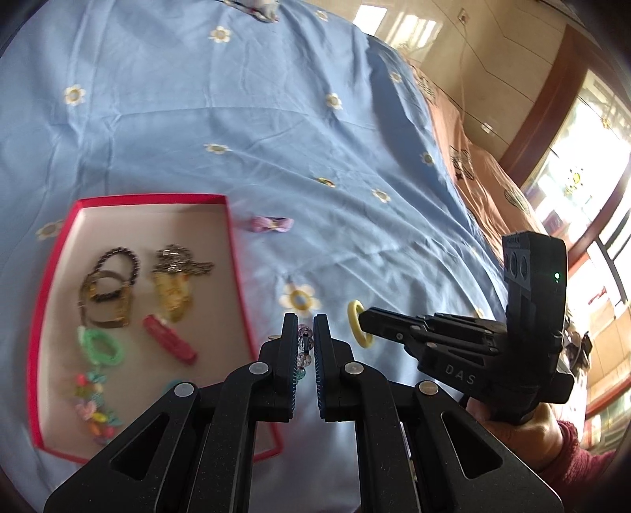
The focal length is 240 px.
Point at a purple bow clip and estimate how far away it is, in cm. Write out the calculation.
Pixel: (273, 224)
Edge pixels: (250, 224), (292, 224)
Apparent size = 292 − 250 = 42 px
True size ≈ 5.1 cm
Depth = focal length × true size / apparent size = 240 × 5.1 / 42 = 29.1 cm
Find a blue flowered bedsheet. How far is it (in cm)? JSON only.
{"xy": [276, 118], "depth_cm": 45.9}
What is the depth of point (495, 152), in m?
1.076
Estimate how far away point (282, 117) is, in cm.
46.6
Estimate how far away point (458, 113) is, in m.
0.937
